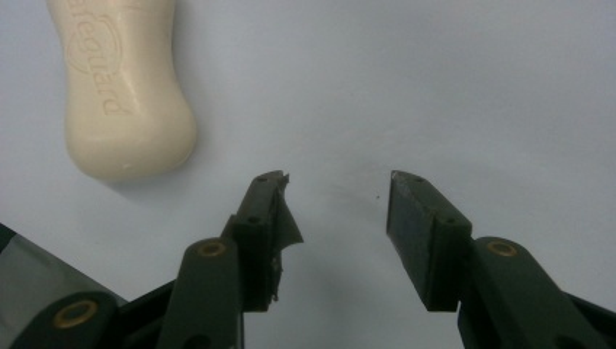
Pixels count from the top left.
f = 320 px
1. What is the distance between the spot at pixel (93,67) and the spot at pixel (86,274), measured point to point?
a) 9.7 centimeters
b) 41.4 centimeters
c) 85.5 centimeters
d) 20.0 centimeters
a
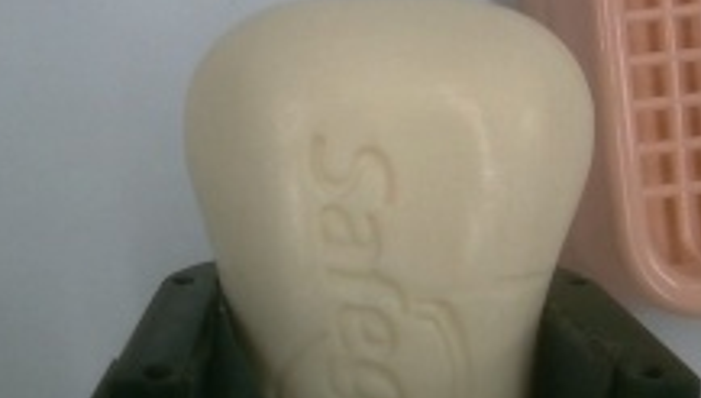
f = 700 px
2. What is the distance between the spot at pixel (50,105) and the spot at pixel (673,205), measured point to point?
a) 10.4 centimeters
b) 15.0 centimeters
b
